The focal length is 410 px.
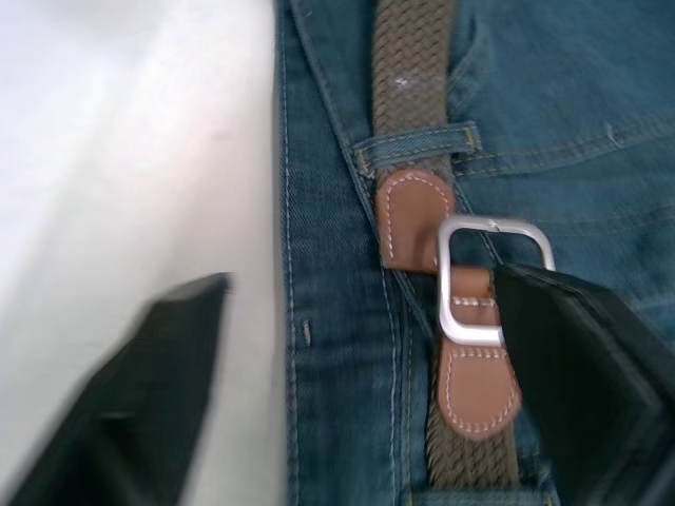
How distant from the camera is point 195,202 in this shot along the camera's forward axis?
0.159 metres

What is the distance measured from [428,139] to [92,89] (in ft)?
0.465

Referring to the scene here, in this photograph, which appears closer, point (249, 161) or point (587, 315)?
point (587, 315)

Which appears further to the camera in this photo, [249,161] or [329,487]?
[249,161]

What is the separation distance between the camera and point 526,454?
136 millimetres

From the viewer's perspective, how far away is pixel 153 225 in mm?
154

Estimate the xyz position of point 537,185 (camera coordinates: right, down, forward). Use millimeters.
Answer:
(82, -26, 168)

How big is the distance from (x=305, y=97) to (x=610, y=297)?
13.7 centimetres

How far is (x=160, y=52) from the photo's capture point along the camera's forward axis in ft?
0.591

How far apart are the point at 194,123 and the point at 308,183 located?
0.057 m

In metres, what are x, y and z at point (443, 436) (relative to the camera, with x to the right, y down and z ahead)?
(0.034, 0.061, 0.133)

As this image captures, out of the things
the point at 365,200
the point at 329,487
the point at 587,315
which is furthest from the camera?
the point at 365,200

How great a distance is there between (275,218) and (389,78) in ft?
0.240

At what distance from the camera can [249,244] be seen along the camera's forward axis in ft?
0.512

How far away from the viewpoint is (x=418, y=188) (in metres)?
0.152

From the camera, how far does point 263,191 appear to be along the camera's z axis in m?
0.164

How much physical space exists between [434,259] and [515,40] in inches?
5.11

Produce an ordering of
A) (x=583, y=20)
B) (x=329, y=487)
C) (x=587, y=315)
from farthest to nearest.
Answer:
(x=583, y=20) > (x=329, y=487) > (x=587, y=315)

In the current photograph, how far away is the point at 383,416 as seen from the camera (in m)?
0.132

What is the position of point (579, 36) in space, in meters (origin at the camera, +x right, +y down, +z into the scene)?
(0.122, -0.108, 0.207)

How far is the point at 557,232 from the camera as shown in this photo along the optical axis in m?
0.160

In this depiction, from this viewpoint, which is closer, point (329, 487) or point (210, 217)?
point (329, 487)
